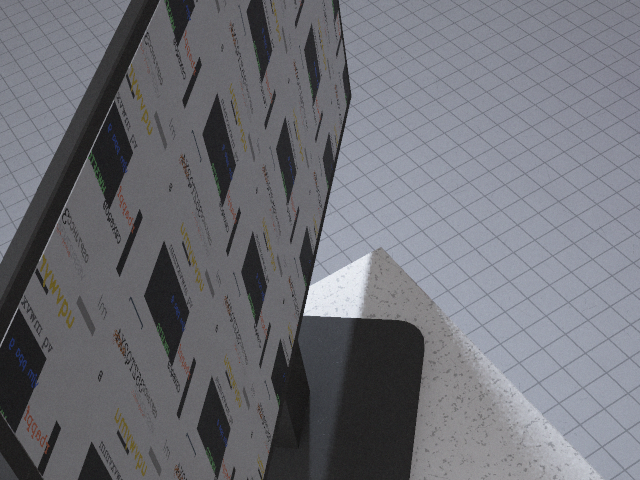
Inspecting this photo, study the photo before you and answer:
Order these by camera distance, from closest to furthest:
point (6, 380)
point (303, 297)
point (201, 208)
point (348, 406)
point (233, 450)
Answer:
point (6, 380) → point (201, 208) → point (233, 450) → point (303, 297) → point (348, 406)

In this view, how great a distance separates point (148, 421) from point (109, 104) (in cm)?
14.6

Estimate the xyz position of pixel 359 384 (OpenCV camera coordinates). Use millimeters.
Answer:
(33, 121, 844)

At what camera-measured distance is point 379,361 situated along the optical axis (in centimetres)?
85.8

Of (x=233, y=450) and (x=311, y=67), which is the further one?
(x=311, y=67)

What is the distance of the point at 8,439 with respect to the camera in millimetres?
333

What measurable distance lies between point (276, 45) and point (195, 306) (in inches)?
8.61

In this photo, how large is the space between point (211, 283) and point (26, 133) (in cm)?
186.5

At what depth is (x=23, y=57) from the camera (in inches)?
98.13

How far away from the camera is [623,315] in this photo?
1724 mm

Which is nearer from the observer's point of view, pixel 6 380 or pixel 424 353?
pixel 6 380

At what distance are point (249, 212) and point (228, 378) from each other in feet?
0.333

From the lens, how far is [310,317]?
2.954 feet

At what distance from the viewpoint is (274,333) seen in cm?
67.8

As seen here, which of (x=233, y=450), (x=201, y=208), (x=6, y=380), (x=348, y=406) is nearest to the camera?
(x=6, y=380)

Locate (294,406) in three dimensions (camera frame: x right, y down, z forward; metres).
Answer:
(-0.020, 0.131, 0.789)

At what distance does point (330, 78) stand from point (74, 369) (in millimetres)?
502

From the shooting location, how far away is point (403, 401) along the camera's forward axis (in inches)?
32.56

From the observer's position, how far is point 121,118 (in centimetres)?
41.5

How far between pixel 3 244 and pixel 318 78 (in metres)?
1.414

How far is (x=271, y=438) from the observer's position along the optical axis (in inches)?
26.76

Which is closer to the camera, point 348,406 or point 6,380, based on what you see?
point 6,380

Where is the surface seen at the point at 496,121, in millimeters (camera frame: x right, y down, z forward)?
(369, -248, 2105)
